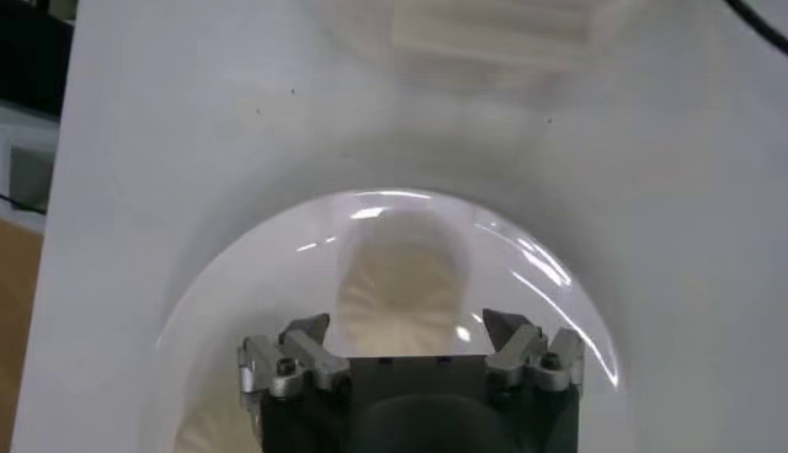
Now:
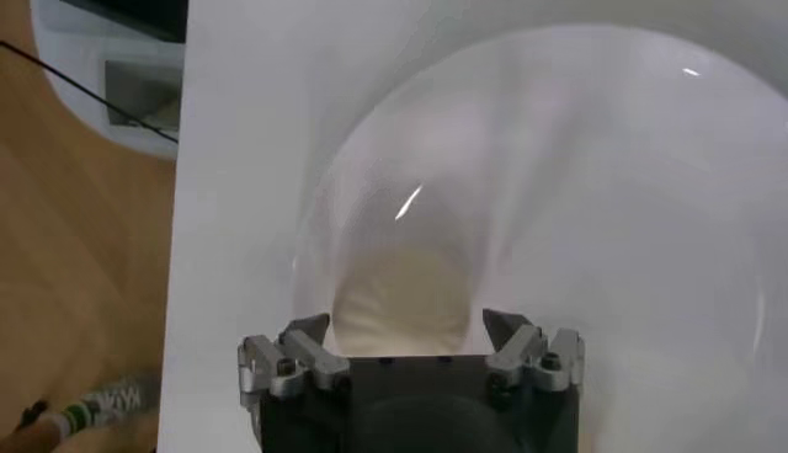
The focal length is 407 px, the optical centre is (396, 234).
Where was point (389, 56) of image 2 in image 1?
[242, 201]
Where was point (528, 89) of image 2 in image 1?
[356, 234]
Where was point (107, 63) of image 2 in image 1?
[13, 149]
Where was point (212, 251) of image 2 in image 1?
[67, 383]
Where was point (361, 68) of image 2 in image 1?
[217, 211]
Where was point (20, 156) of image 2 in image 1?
out of view
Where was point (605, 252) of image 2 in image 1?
hidden
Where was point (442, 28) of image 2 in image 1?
[288, 179]
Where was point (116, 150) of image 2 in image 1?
[22, 230]
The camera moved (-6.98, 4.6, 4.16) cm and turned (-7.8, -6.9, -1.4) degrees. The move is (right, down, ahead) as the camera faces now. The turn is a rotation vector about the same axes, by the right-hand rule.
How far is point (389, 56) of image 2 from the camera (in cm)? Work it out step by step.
In image 1: (242, 201)
Lens distortion: small
Corrected for the turn = (242, 201) rotated by (7.8, 6.9, 1.4) degrees = (295, 143)
Shift in x = 295 − 389 = -94 px
Pixels from centre = 295 − 396 = -101 px
Depth = (focal length × move right − pixels from centre × move ahead) ÷ shift = (407 × (-6.98) − (-101) × 4.16) ÷ (-94) = (-2840.86 − (-420.16)) ÷ (-94) = -2420.7 ÷ (-94) = 25.8 cm
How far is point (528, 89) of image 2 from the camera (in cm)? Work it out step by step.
In image 1: (356, 234)
Lens distortion: small
Corrected for the turn = (356, 234) rotated by (7.8, 6.9, 1.4) degrees = (406, 178)
Shift in x = 406 − 528 = -122 px
Pixels from centre = 406 − 396 = 10 px
Depth = (focal length × move right − pixels from centre × move ahead) ÷ shift = (407 × (-6.98) − 10 × 4.16) ÷ (-122) = (-2840.86 − 41.6) ÷ (-122) = -2882.46 ÷ (-122) = 23.6 cm
